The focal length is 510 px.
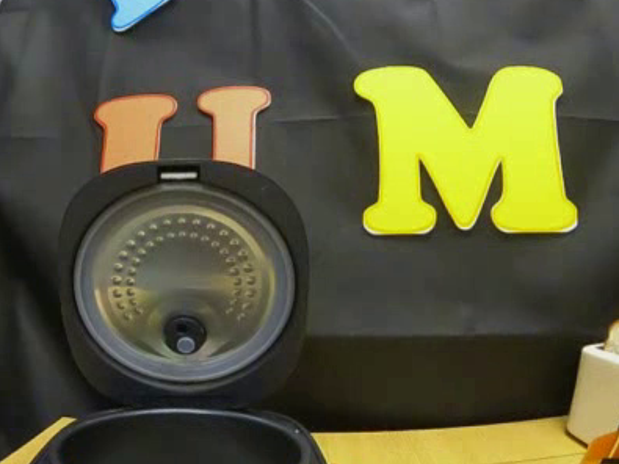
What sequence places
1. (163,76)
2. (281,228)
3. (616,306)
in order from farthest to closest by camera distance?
(163,76), (616,306), (281,228)

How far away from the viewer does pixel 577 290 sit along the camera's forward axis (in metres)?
0.69

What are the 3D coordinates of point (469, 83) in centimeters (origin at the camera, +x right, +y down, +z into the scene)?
(25.9, -26.3, 72.5)

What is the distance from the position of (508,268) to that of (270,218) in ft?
1.49

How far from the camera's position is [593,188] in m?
0.70

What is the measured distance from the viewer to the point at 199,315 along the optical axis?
0.44 m

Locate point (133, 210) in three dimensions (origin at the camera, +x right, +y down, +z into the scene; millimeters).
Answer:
(-145, -21, 395)

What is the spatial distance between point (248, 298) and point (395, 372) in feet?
1.27

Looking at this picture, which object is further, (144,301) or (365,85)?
(365,85)

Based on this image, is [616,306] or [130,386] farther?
[616,306]

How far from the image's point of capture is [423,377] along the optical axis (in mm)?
729

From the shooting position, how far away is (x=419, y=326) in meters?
0.72

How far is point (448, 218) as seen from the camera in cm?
72.5

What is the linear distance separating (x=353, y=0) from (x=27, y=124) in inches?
25.33

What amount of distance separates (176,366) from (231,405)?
0.221 feet

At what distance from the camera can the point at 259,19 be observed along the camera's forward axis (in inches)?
32.29

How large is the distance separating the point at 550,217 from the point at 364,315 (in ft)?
1.10

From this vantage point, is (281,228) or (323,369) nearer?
(281,228)

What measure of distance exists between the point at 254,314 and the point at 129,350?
0.405ft

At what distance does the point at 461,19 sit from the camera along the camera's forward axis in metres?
0.74

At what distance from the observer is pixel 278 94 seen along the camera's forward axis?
2.613ft

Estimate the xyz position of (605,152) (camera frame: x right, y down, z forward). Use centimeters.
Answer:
(49.2, -15.2, 70.3)

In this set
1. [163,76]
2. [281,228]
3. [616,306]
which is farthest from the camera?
[163,76]
